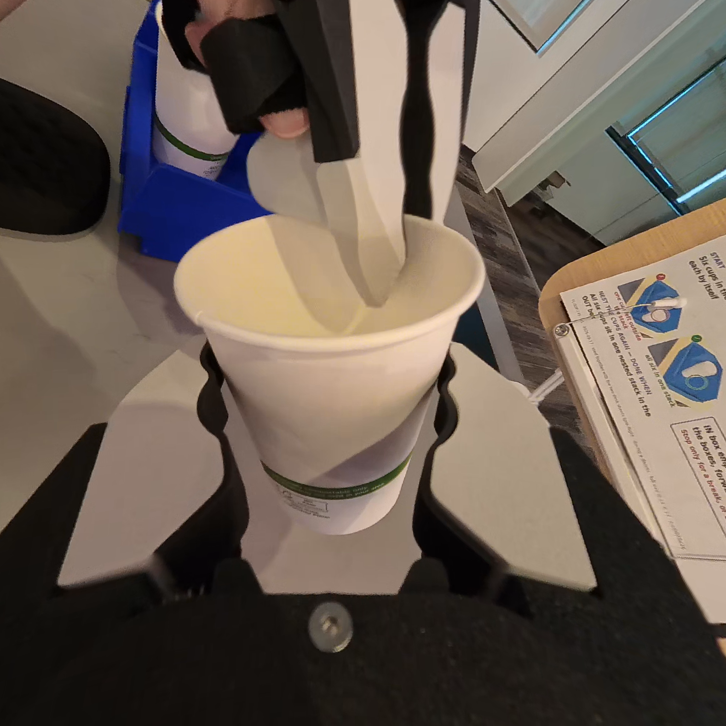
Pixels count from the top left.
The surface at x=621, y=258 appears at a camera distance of 38 centimetres.
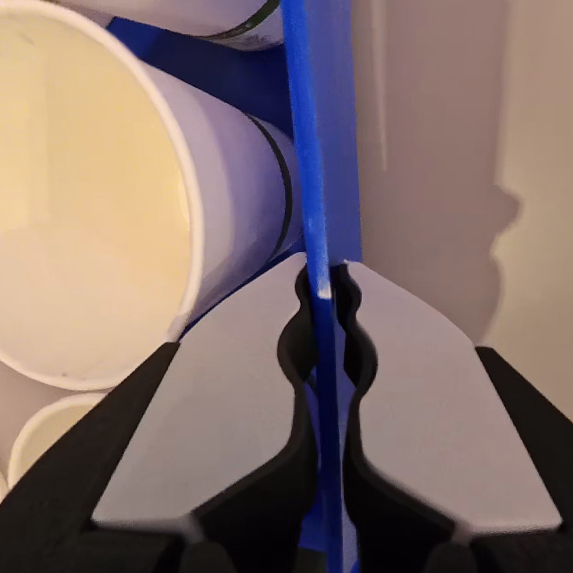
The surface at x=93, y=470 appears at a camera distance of 7 centimetres.
